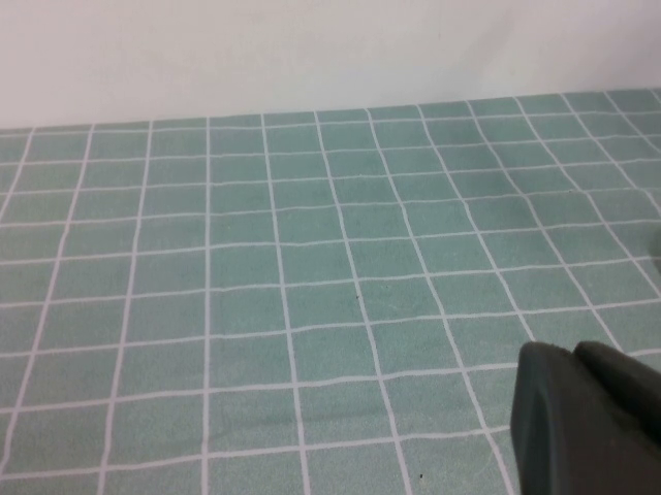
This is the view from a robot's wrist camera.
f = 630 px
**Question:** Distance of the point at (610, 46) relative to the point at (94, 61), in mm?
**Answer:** 475mm.

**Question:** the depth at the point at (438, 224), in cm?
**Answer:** 48.6cm.

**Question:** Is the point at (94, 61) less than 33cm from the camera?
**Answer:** Nope.

